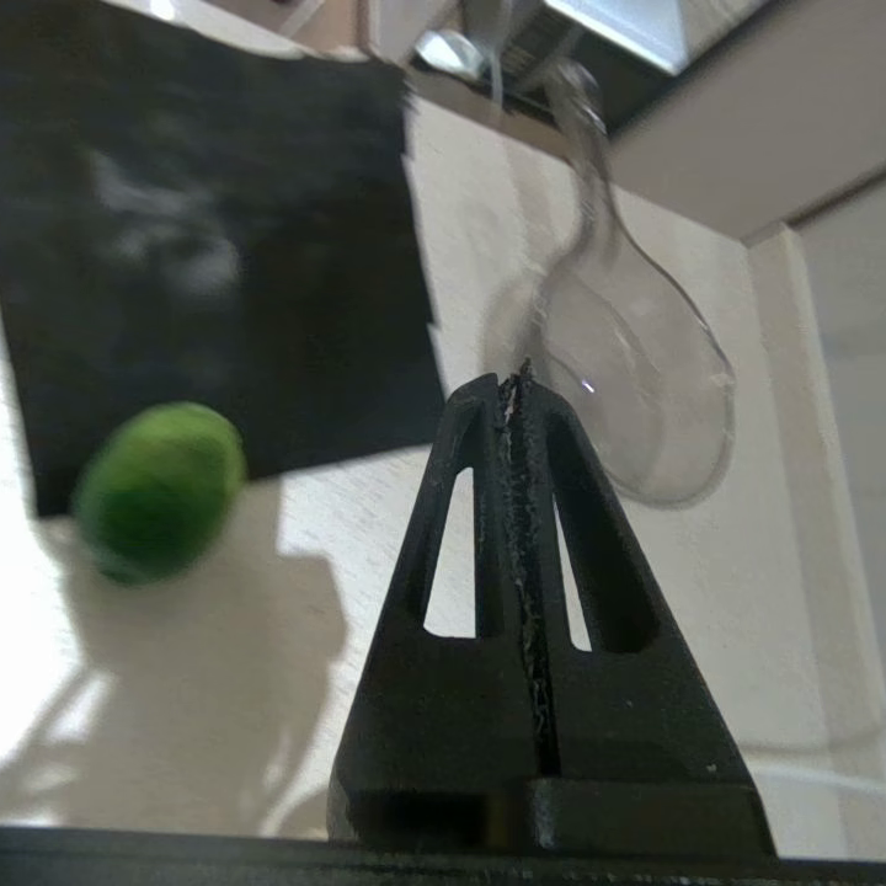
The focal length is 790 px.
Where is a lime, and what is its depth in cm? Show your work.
Location: (160, 489)
Endpoints: (98, 569), (221, 415)
Span in pixels = sqrt((221 - 98)^2 + (569 - 415)^2) = 197 px
Physical span ≈ 7.7 cm
Depth = focal length * physical span / span in pixels = 790 * 7.7 / 197 = 30.9 cm
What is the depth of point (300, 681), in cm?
38.3
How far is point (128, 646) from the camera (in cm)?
34.5
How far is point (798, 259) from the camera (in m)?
0.665
